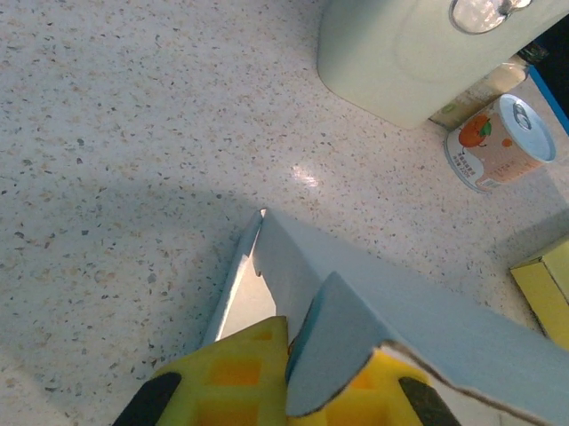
> Sweeping your eyes across from the right edge, would the small orange can at x=504, y=141 be seen after or before the midpoint?
before
> Turning the photo upside down by spinning it 180 degrees, on which side would the box at x=542, y=275 appear, left or right?
left
> Does the small orange can at x=504, y=141 fall inside the right half of the frame?
yes
